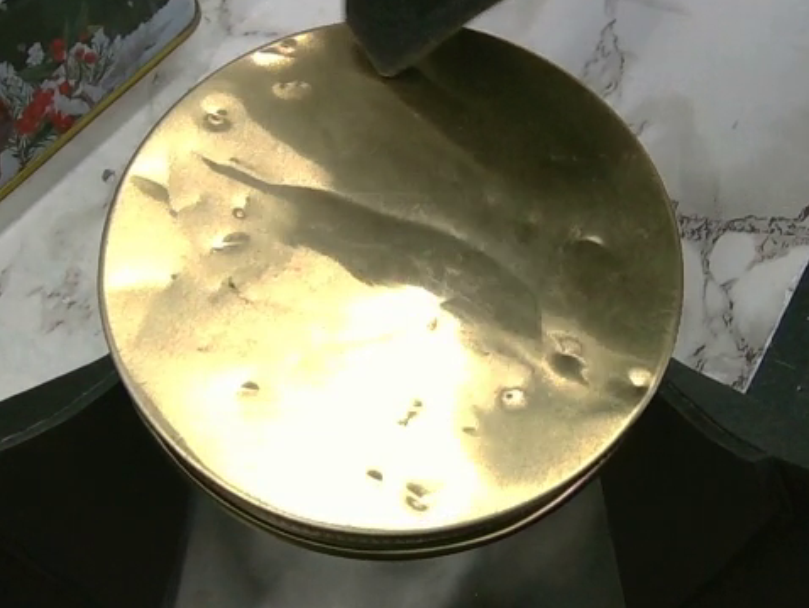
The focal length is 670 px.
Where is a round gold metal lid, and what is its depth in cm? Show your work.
Location: (391, 298)
Edges: (100, 279), (680, 302)
Size in the image = sqrt((680 - 100)^2 + (302 - 279)^2) = 580 px
True size ≈ 7.9 cm
Depth = focal length * true size / size in the image = 670 * 7.9 / 580 = 9.1 cm
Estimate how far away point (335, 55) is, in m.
0.109
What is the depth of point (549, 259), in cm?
9.3
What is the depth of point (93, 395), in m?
0.096
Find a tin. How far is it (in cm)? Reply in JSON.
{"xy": [11, 49], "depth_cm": 15.0}
